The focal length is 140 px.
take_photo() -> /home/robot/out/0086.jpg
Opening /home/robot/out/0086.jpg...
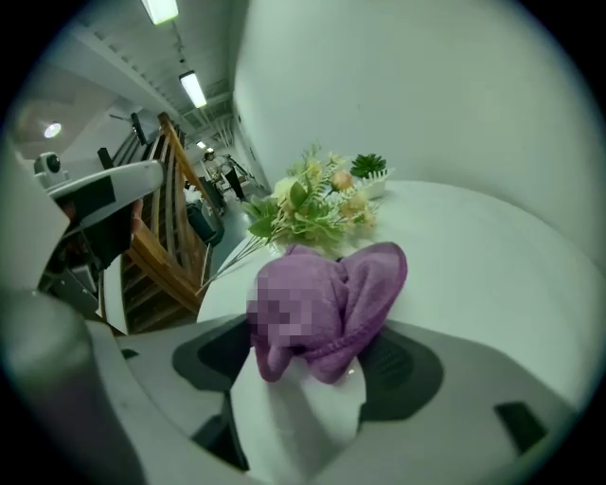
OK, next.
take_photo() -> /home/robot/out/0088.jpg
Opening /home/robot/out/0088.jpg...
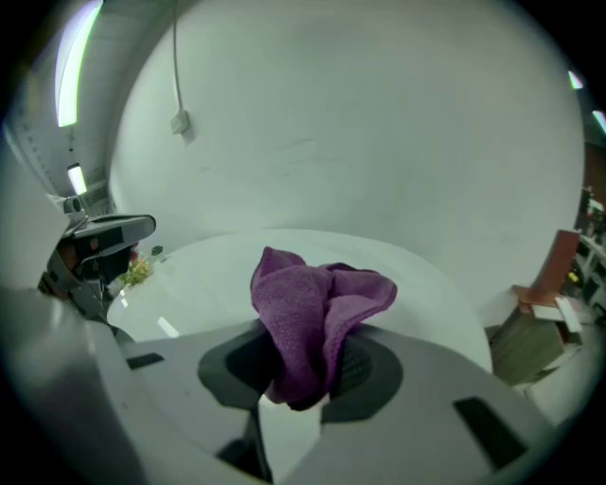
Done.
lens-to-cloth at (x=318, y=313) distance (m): 0.08
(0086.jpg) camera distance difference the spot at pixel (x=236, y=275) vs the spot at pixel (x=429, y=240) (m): 0.06
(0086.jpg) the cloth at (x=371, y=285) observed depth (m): 0.06
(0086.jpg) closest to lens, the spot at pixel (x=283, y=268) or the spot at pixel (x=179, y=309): spot at pixel (x=283, y=268)
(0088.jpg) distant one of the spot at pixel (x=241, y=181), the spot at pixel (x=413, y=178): spot at pixel (x=241, y=181)
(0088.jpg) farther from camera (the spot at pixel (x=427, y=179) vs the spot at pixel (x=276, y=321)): spot at pixel (x=427, y=179)
